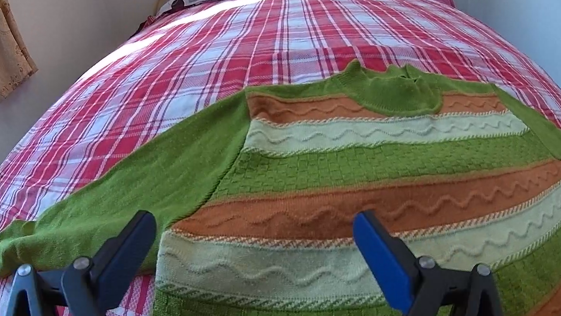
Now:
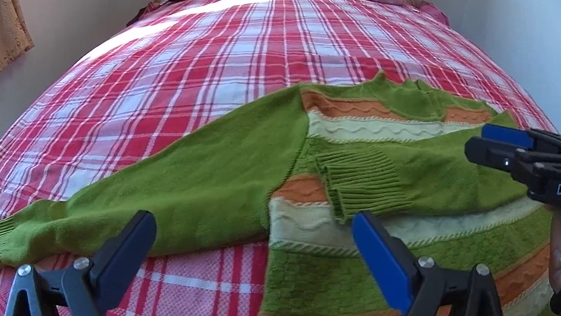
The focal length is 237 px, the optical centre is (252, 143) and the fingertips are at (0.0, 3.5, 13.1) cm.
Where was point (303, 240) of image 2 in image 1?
[187, 284]
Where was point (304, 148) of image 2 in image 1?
[233, 166]
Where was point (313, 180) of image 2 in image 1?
[231, 206]
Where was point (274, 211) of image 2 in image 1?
[160, 246]
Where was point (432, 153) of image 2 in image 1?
[411, 158]
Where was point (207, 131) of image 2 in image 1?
[144, 151]
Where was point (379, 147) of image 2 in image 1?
[335, 157]
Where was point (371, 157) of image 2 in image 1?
[319, 171]
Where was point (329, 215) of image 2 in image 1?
[229, 256]
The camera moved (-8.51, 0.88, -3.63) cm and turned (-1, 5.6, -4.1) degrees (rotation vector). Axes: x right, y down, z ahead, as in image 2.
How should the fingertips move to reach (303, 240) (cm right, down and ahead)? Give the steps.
Same point in image 1: (187, 284)
Lens distortion: too large to triangulate
Depth ≈ 14.6 cm
Right of the camera ≈ 3.4 cm
Down from the camera ≈ 6.4 cm
Offset = (right, down, depth) - fingertips = (3.4, 6.4, 14.6) - (0.0, 3.5, 13.1) = (3.4, 2.9, 1.5) cm
Between the fingers? no
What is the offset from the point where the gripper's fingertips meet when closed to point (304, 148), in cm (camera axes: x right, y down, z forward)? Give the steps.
Same point in image 1: (233, 166)
Lens distortion: small
With the camera's turn undone = (233, 166) rotated by (1, -5.6, 4.1) degrees = (208, 160)
Parallax in x = 208 - 304 = -96 px
Pixels from centre = 208 - 252 = -44 px
Depth = (focal length * move right - pixels from centre * move ahead) / parallax = (237 * (-8.51) - (-44) * (-3.63)) / (-96) = (-2016.87 - 159.72) / (-96) = -2176.59 / (-96) = 22.7 cm
Right of the camera = (x - centre x) * depth / focal length = (304 - 252) * 22.7 / 237 = 5.0 cm
Down from the camera = (y - centre y) * depth / focal length = (148 - 143) * 22.7 / 237 = 0.5 cm
Offset = (right, down, depth) - fingertips = (5.0, 0.5, 22.7) - (0.0, 3.5, 13.1) = (5.0, -3.0, 9.6) cm
Between the fingers? no
